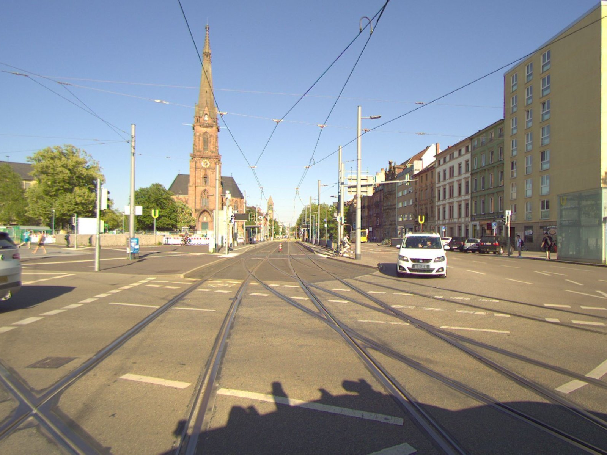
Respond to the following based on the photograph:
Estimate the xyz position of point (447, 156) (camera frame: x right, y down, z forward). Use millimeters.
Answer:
(26030, -12215, 66727)

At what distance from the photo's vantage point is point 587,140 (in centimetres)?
3563

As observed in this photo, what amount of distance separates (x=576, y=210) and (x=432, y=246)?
14260 millimetres

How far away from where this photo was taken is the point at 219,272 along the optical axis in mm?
15319

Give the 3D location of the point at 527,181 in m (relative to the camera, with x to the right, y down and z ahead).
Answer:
(26.84, -5.35, 44.05)

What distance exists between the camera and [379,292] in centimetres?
974

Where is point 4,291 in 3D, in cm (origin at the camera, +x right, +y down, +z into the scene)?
(-515, 107, 657)

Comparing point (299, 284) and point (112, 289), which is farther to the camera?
point (299, 284)

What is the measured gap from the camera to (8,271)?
6630mm

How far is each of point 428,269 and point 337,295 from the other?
5.89 m

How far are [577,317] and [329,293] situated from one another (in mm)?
5248

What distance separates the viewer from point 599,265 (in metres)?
18.3

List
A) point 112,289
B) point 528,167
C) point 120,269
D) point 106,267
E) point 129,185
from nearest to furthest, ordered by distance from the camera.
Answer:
point 112,289, point 120,269, point 106,267, point 129,185, point 528,167

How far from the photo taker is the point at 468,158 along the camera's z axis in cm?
5900

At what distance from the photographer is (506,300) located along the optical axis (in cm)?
866

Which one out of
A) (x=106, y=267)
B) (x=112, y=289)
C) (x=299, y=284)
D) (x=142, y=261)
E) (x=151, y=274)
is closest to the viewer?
(x=112, y=289)

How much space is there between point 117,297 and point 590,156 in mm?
41831

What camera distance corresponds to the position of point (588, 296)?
9.08 m

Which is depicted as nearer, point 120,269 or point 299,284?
point 299,284

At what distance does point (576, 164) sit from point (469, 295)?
121 feet

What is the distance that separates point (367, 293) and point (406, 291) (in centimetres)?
118

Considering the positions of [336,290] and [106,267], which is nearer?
[336,290]

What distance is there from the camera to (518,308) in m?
7.65
